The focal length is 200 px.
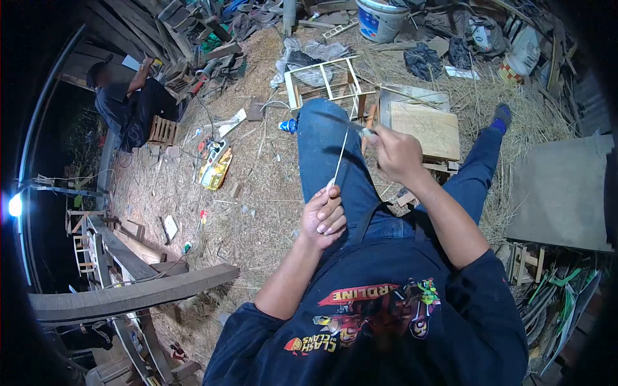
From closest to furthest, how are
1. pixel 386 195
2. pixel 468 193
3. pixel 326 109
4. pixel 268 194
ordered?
pixel 326 109 < pixel 468 193 < pixel 386 195 < pixel 268 194

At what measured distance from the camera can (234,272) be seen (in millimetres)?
933

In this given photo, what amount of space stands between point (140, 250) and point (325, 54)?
6.549ft

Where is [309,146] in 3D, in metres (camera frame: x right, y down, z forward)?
(-0.016, -0.115, 0.431)

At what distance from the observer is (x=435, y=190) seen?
31.5cm

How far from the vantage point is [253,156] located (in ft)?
3.466

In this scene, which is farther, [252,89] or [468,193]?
[252,89]

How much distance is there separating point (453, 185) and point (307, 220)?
523 millimetres

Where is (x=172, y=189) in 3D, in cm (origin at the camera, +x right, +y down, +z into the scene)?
(-110.8, -6.7, 123.5)

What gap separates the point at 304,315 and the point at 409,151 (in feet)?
1.104

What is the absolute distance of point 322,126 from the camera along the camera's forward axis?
40.8 centimetres

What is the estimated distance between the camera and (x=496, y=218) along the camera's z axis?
0.656 meters

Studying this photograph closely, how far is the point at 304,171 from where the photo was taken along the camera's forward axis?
46.3 cm

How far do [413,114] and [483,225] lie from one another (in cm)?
62.5

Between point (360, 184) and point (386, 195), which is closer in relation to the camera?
point (360, 184)

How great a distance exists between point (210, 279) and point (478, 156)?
1.256m

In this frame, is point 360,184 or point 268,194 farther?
point 268,194

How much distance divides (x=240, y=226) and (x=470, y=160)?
1.147m

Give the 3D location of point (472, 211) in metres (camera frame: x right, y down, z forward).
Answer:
(0.503, 0.041, 0.494)

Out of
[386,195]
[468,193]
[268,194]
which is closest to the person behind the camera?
[468,193]

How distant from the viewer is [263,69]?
1.043 metres

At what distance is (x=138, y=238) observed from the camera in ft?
4.005

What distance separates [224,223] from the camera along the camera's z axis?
3.428 feet
